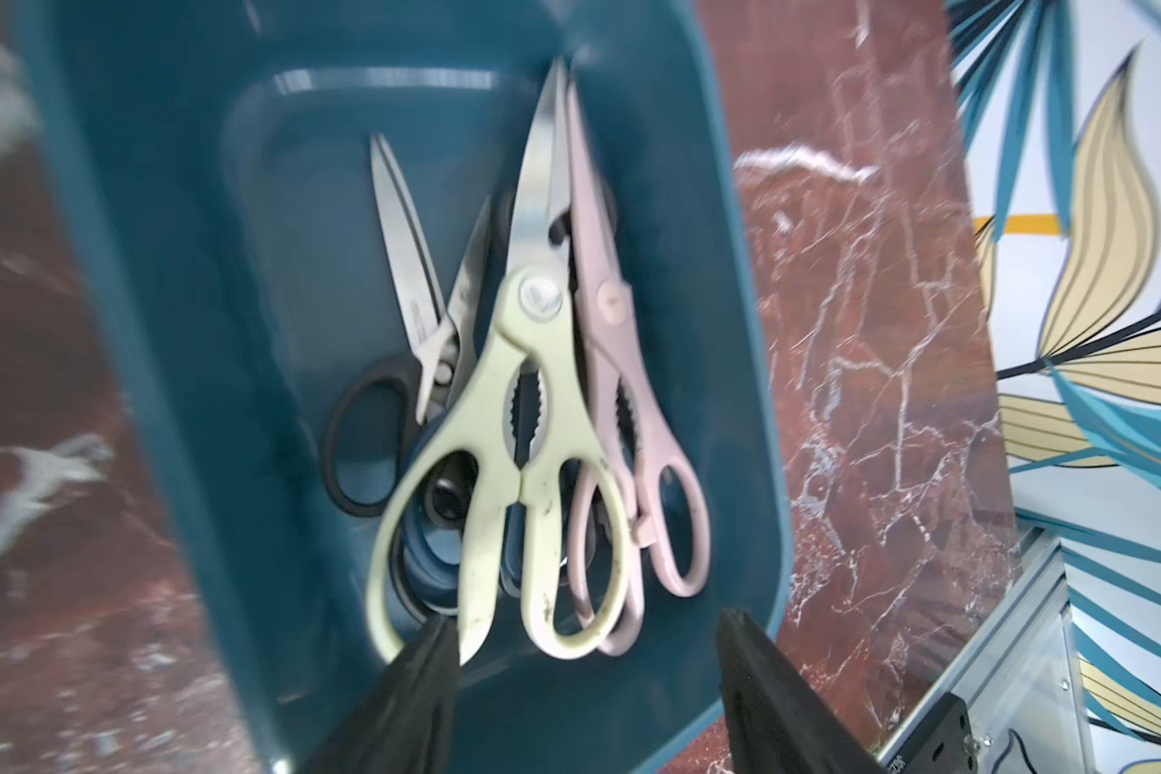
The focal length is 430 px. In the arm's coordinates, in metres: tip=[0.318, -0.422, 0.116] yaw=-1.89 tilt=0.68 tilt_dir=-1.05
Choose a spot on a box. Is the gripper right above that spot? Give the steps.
Box: pixel (169, 335)
Spot straight below the gripper: (503, 543)
Error right in the image ≈ -0.082 m
Error up in the image ≈ 0.060 m
Image right, in the arm's axes = (cos(yaw), sin(yaw)) = (cos(-1.89), sin(-1.89)) = (-0.314, -0.949)
Image up, in the arm's axes = (-sin(yaw), cos(yaw)) = (0.949, -0.314)
Move = error right × image right + error up × image up = -0.082 × (-0.314, -0.949) + 0.060 × (0.949, -0.314) = (0.083, 0.059) m
New position = tip + move = (0.318, -0.422) + (0.083, 0.059) = (0.401, -0.363) m
Length of the move = √(0.083² + 0.059²) = 0.102 m
Lined up (within 0.02 m)? 0.102 ≥ 0.02, so no
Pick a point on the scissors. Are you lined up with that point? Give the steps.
Scissors: pixel (538, 302)
Spot straight below the gripper: (503, 543)
Error right in the image ≈ 0.010 m
Error up in the image ≈ 0.077 m
Image right, in the arm's axes = (cos(yaw), sin(yaw)) = (cos(-1.89), sin(-1.89)) = (-0.314, -0.949)
Image up, in the arm's axes = (-sin(yaw), cos(yaw)) = (0.949, -0.314)
Move = error right × image right + error up × image up = 0.010 × (-0.314, -0.949) + 0.077 × (0.949, -0.314) = (0.070, -0.034) m
New position = tip + move = (0.318, -0.422) + (0.070, -0.034) = (0.388, -0.456) m
Length of the move = √(0.070² + (-0.034)²) = 0.078 m
Lined up (within 0.02 m)? 0.078 ≥ 0.02, so no
